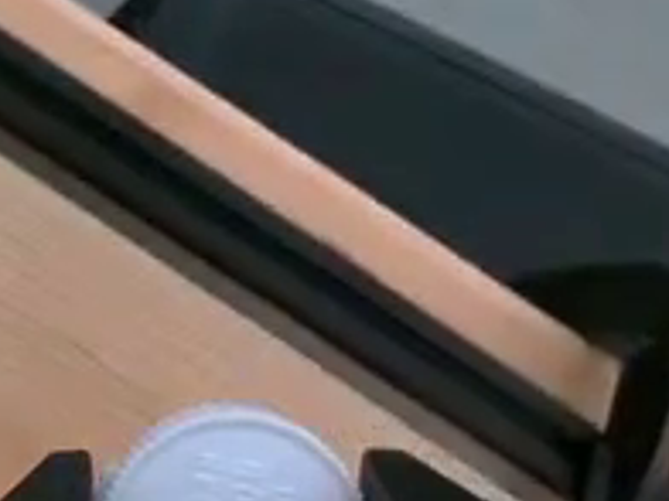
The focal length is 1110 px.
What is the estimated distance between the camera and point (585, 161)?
73.6 cm

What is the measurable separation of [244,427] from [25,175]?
0.249 feet

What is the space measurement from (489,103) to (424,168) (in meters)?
0.062

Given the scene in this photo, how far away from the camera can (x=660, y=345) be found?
32.4 cm

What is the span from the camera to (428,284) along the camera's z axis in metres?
0.333

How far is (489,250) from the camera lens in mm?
708

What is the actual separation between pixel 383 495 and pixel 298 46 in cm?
63.3

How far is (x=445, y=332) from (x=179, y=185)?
88 mm

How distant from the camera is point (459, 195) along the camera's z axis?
712 mm

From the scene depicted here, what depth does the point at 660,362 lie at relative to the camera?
321mm

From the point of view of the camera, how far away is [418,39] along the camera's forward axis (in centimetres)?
73.7

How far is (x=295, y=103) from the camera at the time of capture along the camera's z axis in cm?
70.3

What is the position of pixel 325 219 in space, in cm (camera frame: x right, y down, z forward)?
(-0.4, -0.9, 32.7)

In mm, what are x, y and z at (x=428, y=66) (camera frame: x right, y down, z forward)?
(56, -115, 729)

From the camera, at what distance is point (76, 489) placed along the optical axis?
0.090 meters

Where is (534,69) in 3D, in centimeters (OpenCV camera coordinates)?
(21.3, -19.7, 129.2)
